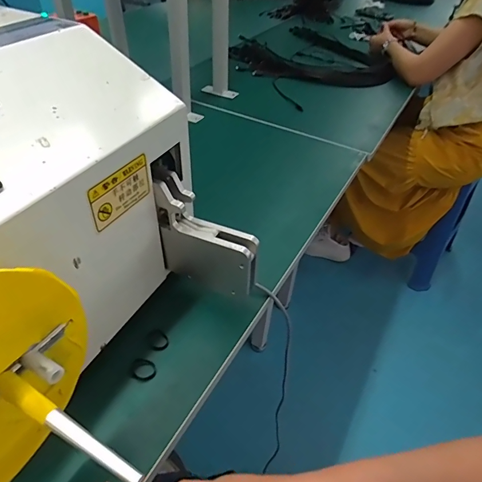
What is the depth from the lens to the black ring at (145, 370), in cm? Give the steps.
Edges: (131, 370), (156, 370)
Real size parallel to the image plane: about 2.9 cm
Size in pixels = 156 - 131 = 25 px
Focal length: about 380 px
Depth = focal length * real size / size in pixels = 380 * 2.9 / 25 = 44.1 cm
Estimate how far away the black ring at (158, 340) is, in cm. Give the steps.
Edges: (158, 329), (158, 351)
Real size parallel to the image plane: about 2.7 cm
Size in pixels = 351 - 329 = 22 px
Depth = focal length * real size / size in pixels = 380 * 2.7 / 22 = 46.6 cm
